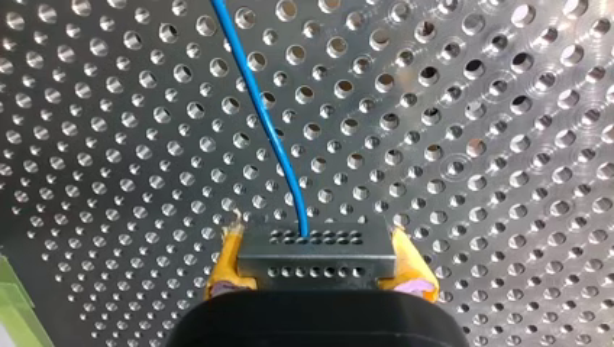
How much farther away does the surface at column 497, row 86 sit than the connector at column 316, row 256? 3.6 inches
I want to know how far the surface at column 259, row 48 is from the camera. 8.3 inches
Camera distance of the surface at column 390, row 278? 4.5 inches
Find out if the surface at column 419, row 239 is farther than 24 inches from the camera no
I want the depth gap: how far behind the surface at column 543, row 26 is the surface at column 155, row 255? 4.2 inches
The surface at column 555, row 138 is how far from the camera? 8.3 inches
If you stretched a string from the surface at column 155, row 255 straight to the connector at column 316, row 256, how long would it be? 8.3 inches
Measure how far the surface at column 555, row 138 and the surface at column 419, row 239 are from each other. 3.5 inches
